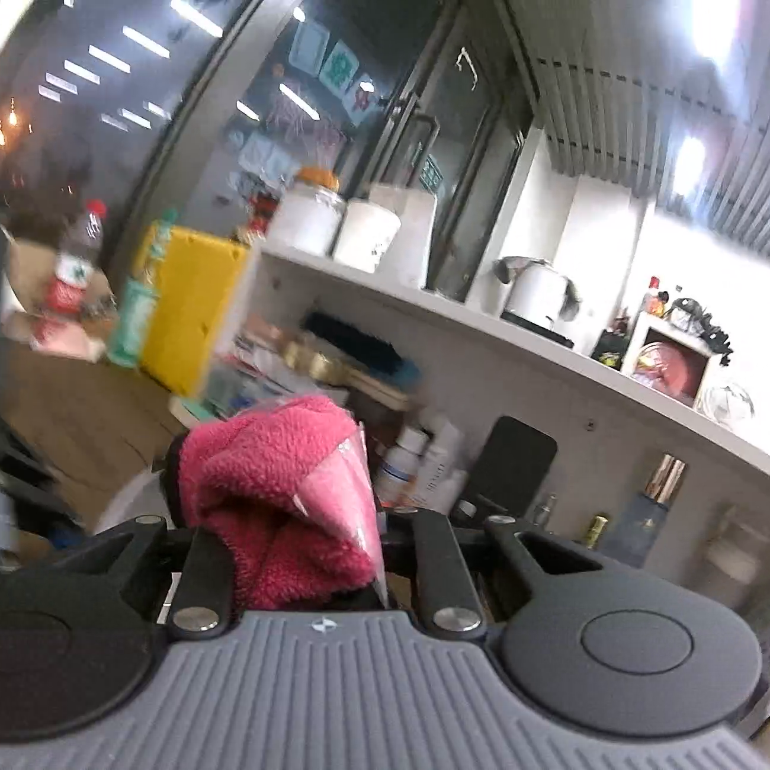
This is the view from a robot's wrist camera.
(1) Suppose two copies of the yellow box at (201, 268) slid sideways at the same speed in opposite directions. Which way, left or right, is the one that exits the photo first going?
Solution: left
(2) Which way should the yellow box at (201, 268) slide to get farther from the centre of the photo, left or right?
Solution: left
